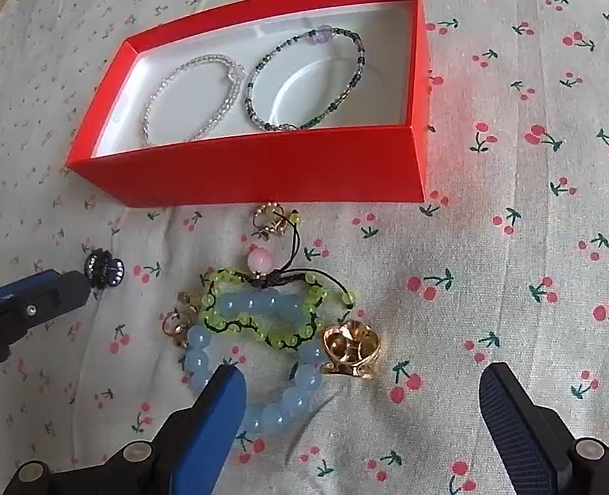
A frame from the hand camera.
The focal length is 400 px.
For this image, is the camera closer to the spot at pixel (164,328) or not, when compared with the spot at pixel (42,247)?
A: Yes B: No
A
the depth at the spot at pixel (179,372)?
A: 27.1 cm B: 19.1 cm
B
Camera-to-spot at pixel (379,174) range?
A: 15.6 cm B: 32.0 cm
A
